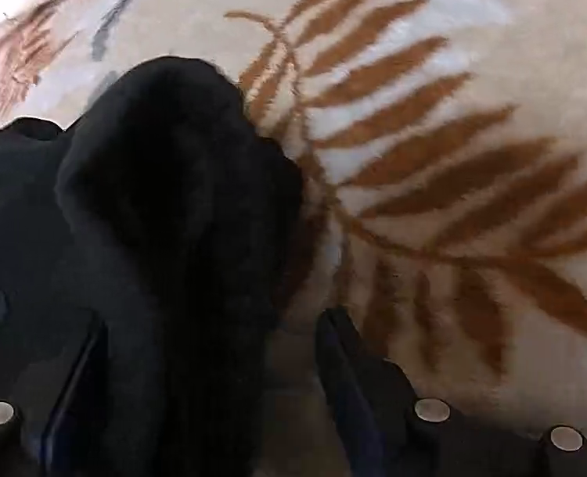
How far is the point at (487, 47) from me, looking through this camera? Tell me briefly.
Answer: 125 mm from the camera.
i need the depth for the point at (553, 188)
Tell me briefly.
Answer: Somewhere near 104 mm.
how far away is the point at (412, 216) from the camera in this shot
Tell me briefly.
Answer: About 125 mm.
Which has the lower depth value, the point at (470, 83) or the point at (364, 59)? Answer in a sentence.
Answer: The point at (470, 83) is in front.
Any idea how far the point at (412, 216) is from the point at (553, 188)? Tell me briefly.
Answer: Somewhere around 38 mm.
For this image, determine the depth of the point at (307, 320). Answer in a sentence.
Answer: That's 133 mm.
